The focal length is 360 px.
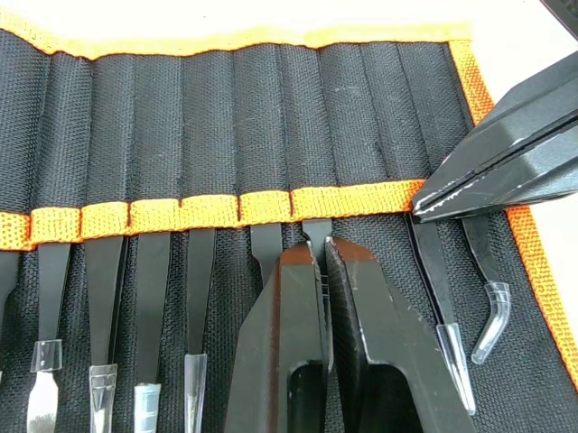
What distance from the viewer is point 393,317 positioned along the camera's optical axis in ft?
0.212

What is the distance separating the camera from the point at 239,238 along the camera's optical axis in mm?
107

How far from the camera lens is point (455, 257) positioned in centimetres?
11.0

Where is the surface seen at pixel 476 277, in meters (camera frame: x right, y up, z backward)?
(0.057, -0.019, -0.108)

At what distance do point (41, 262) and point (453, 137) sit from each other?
134mm

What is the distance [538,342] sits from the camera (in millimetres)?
103

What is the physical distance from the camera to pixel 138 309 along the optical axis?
0.316ft

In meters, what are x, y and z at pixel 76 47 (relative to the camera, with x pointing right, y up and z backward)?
(-0.072, 0.056, -0.120)

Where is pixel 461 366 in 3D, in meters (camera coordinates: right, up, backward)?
(0.047, -0.042, -0.097)

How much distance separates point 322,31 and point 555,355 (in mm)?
130

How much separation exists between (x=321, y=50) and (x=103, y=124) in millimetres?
80

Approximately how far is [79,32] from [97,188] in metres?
0.059

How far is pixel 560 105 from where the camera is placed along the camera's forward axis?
0.298 ft

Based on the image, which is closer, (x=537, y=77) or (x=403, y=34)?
(x=537, y=77)

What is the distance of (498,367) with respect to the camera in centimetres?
10.0

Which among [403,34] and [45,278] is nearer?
[45,278]

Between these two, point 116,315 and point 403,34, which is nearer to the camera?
point 116,315

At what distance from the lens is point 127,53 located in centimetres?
12.4

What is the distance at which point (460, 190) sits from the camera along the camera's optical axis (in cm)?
9.9

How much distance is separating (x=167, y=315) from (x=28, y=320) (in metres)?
0.036
